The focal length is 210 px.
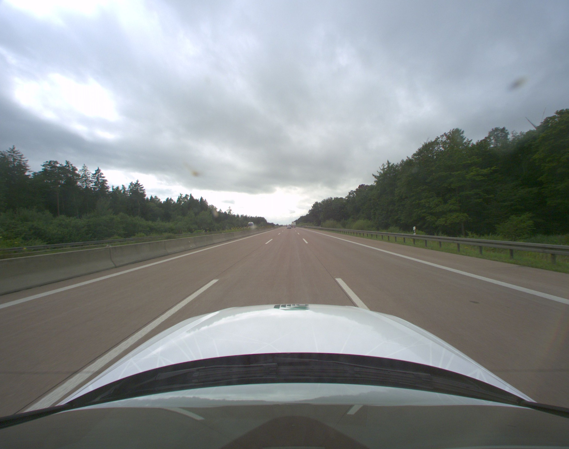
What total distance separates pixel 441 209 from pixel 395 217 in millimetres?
15493

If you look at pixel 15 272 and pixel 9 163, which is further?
pixel 9 163

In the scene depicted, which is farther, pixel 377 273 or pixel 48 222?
pixel 48 222

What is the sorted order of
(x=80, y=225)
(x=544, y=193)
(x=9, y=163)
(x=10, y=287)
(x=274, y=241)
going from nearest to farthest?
(x=10, y=287) → (x=274, y=241) → (x=544, y=193) → (x=80, y=225) → (x=9, y=163)

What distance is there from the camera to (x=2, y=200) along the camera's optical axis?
53761 millimetres

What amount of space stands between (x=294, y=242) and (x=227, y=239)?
780cm

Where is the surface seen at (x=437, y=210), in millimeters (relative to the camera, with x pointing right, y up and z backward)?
(27847, 2349, -39877)

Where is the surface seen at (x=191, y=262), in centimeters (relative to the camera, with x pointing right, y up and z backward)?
(-414, -165, -912)

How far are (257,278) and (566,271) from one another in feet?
30.0

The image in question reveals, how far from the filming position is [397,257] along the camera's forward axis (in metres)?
9.64

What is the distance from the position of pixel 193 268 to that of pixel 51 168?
10052 cm

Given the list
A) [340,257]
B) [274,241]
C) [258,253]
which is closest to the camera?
[340,257]

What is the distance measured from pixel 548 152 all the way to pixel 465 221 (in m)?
16.1

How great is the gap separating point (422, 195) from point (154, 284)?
4927cm

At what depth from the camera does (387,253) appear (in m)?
10.7

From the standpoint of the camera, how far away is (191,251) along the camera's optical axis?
1297 cm

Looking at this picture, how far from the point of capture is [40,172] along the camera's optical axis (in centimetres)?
7554

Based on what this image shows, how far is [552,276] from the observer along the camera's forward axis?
5804mm

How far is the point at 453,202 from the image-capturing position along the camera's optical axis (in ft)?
128

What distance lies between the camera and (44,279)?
19.2ft

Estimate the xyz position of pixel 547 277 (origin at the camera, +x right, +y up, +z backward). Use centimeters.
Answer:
(696, -145, -572)

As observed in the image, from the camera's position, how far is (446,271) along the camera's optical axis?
6.64 m
